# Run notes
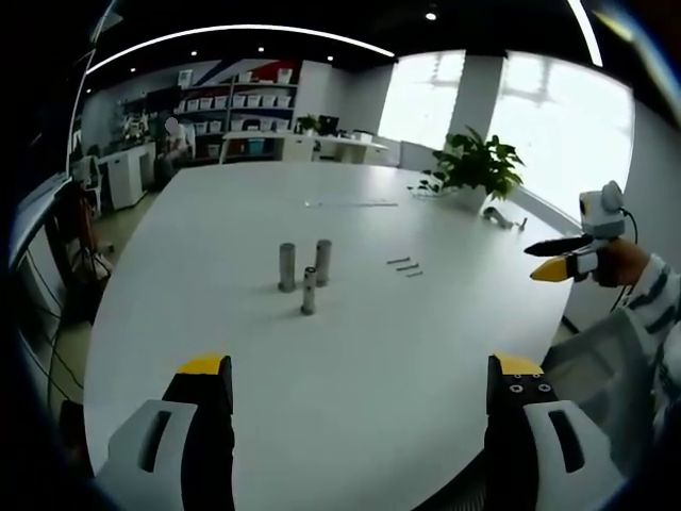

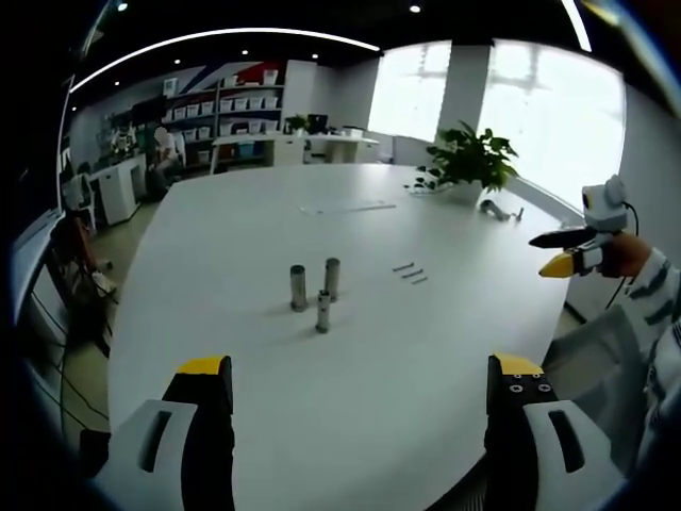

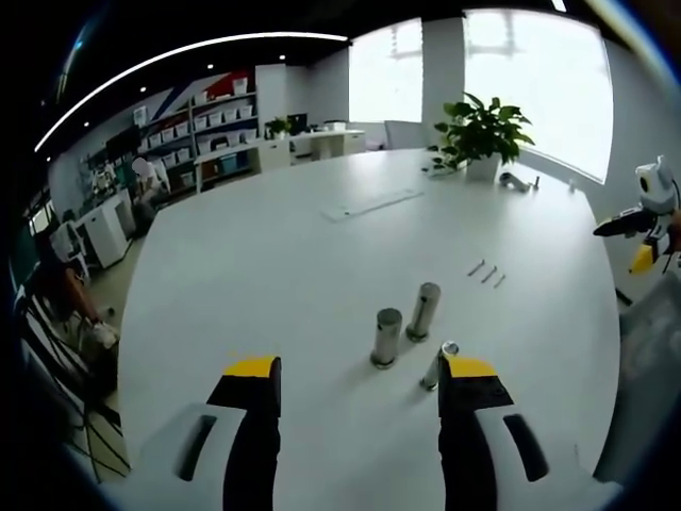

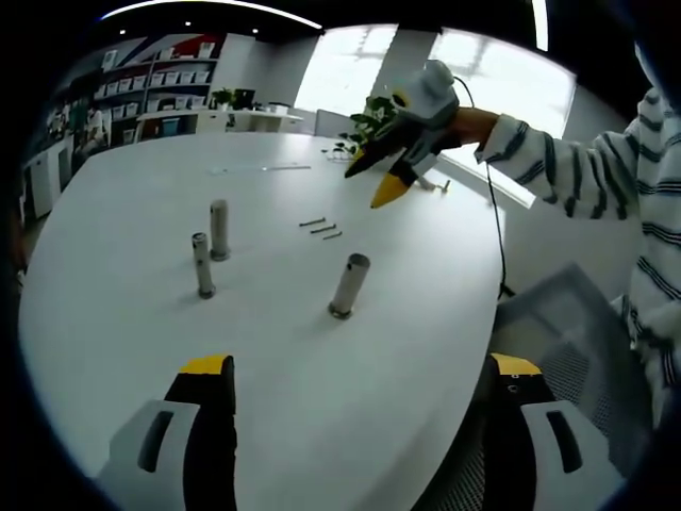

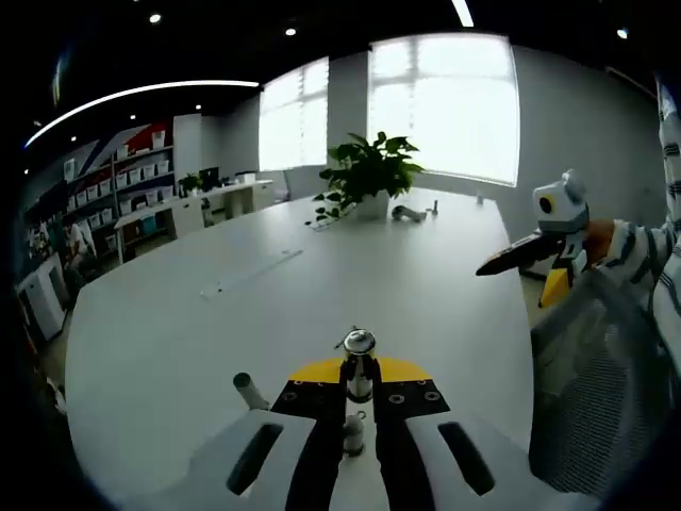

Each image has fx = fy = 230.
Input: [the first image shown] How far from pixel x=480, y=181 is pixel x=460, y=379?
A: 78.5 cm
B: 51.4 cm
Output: A: 78.5 cm
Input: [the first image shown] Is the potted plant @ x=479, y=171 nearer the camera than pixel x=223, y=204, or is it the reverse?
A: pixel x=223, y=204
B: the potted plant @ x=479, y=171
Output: A: pixel x=223, y=204
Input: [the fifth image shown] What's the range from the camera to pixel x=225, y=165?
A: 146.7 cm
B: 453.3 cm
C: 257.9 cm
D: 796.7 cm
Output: B: 453.3 cm
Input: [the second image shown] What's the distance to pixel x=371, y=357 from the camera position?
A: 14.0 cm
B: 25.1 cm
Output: B: 25.1 cm
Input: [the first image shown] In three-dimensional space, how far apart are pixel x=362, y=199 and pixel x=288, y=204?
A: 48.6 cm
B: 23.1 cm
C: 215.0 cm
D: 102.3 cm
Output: B: 23.1 cm
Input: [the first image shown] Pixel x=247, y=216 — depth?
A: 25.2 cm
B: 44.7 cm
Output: B: 44.7 cm
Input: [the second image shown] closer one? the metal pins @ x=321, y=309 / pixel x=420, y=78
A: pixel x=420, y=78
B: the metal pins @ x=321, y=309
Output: B: the metal pins @ x=321, y=309
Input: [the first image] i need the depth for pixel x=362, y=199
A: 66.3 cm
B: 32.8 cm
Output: A: 66.3 cm
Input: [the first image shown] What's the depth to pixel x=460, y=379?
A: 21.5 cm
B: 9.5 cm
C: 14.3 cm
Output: A: 21.5 cm
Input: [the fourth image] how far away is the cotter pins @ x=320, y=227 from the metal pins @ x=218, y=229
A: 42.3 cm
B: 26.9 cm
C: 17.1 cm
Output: C: 17.1 cm
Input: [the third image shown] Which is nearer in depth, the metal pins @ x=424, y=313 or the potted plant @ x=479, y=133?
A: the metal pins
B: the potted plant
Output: A: the metal pins
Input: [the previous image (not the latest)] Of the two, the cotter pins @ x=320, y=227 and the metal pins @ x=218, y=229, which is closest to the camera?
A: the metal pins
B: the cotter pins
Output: A: the metal pins
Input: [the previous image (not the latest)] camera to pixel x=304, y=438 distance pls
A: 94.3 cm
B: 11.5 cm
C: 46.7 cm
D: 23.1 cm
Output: B: 11.5 cm
